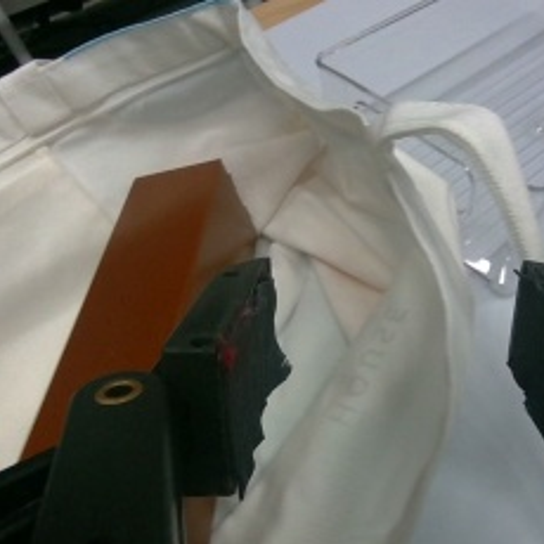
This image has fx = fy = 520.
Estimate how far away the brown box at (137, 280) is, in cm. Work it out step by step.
Physical size ≈ 12.7 cm
Opposite edges: (42, 400), (224, 173)
Size in pixels = √((224 − 42)² + (400 − 173)²) = 291 px
Depth = focal length × physical size / size in pixels = 520 × 12.7 / 291 = 22.7 cm
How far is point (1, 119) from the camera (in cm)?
25.5
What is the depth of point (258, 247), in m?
0.294
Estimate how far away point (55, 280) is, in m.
0.268
